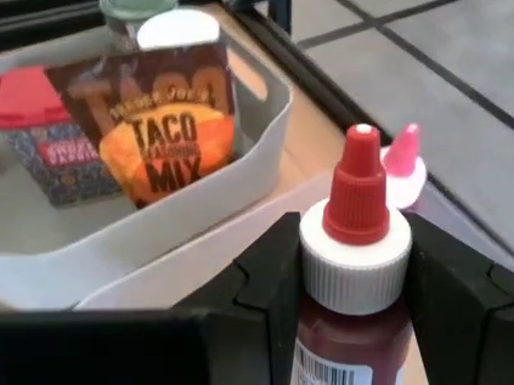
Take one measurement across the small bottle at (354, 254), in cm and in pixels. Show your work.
Actual size ≈ 2.3 cm
Edges: (303, 253), (407, 257)
Size in pixels = √((407 - 303)² + (257 - 253)²) = 104 px
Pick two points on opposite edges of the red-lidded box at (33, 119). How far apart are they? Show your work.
Actual size ≈ 8.8 cm
Edges: (4, 74), (84, 200)
Size in pixels = √((84 - 4)² + (200 - 74)²) = 149 px
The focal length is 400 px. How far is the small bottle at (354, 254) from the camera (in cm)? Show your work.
Depth = focal length × actual size / size in pixels = 400 × 2.3 / 104 = 8.8 cm
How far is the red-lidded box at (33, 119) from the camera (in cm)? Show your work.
Depth = focal length × actual size / size in pixels = 400 × 8.8 / 149 = 23.6 cm
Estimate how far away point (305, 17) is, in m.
2.083
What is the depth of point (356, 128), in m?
0.082
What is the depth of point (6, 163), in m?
0.275
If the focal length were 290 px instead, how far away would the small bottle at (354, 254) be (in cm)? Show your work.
Depth = focal length × actual size / size in pixels = 290 × 2.3 / 104 = 6.4 cm
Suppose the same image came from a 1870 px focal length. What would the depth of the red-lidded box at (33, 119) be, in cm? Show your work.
Depth = focal length × actual size / size in pixels = 1870 × 8.8 / 149 = 110.4 cm
